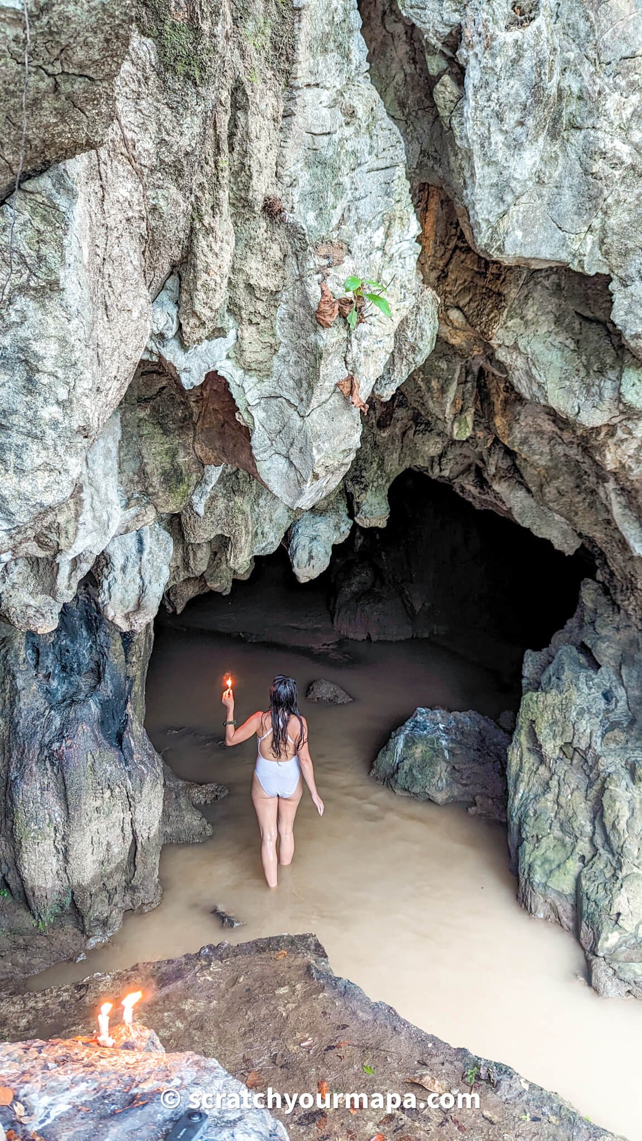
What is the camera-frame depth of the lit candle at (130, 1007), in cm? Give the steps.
Edges: (139, 990), (126, 1025)
Physical size parallel to the image plane: about 12.6 cm
Size in pixels = sqrt((139 - 126)^2 + (1025 - 990)^2) = 37 px
Focal length: about 700 px
Depth = focal length * physical size / size in pixels = 700 * 12.6 / 37 = 238.4 cm
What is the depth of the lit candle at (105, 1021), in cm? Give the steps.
Edges: (105, 1002), (105, 1045)
Physical size parallel to the image plane: about 13.1 cm
Size in pixels = 1045 - 1002 = 43 px
Depth = focal length * physical size / size in pixels = 700 * 13.1 / 43 = 213.3 cm
